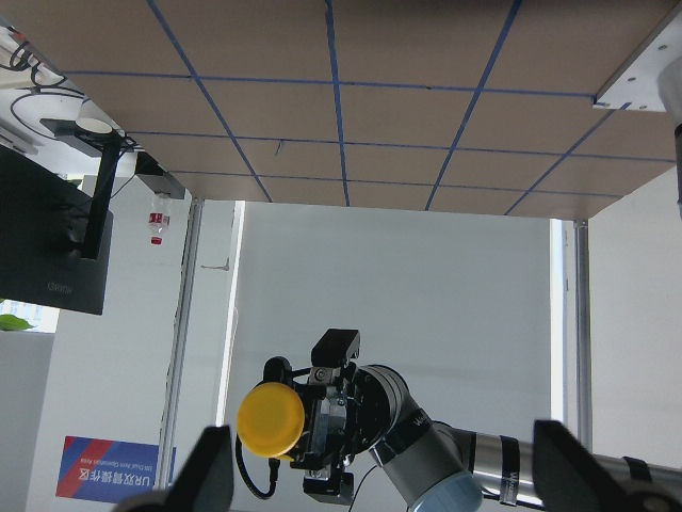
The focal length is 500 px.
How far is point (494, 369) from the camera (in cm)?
257.4
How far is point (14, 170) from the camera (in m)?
1.068
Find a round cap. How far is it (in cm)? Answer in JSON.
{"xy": [271, 415], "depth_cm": 41.3}
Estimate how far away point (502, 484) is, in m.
0.618
